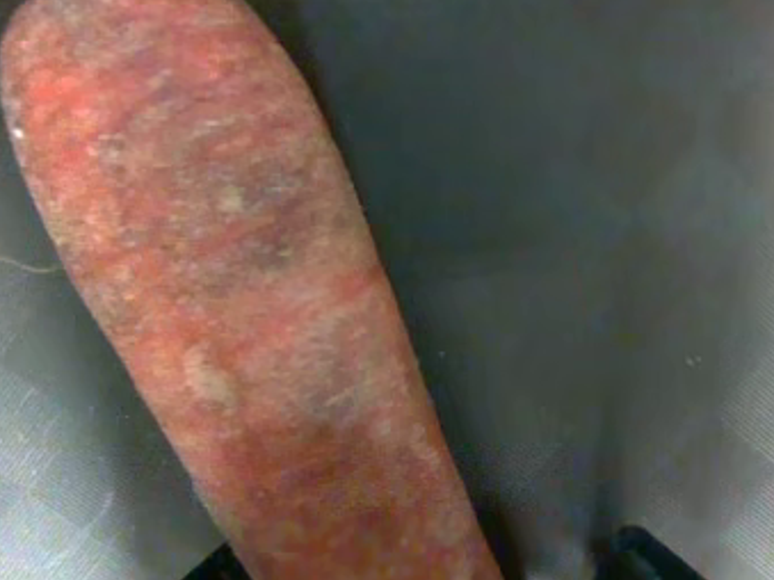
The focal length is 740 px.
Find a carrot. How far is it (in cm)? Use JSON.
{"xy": [176, 149], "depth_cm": 6.9}
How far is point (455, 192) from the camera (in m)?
0.089
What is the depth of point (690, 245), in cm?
9.1
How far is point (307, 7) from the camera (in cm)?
8.5
